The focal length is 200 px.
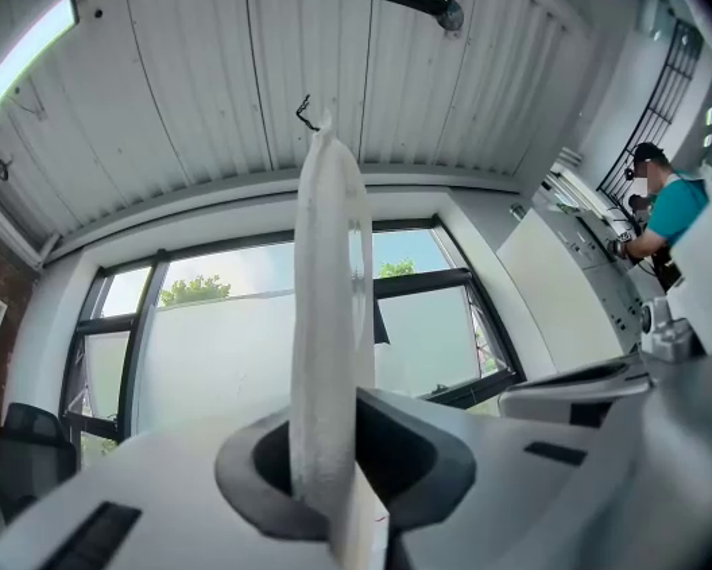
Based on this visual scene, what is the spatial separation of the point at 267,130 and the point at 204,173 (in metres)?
0.617

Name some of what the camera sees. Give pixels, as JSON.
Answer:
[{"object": "cushion", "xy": [328, 332]}]

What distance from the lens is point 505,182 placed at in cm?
178.3

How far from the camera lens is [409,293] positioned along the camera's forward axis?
140.0cm

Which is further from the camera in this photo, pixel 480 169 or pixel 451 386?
pixel 480 169

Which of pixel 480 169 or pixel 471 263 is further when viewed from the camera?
pixel 480 169

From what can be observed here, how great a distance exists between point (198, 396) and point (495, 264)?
6.808 ft

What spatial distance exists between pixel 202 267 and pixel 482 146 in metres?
2.742

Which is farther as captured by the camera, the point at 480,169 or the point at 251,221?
the point at 480,169

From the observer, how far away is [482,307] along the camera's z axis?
4.457ft

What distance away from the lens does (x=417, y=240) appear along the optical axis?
1753 mm

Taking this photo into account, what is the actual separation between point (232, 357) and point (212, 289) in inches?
23.04

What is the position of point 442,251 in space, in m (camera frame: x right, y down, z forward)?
(0.763, -0.294, 1.722)

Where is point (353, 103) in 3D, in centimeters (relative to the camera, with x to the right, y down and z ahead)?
(1.5, -126.4, 113.9)

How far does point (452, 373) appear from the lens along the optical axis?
1.197m

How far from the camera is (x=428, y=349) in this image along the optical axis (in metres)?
1.250

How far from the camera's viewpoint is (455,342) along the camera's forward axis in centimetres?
130.0

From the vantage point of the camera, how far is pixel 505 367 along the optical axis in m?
1.157
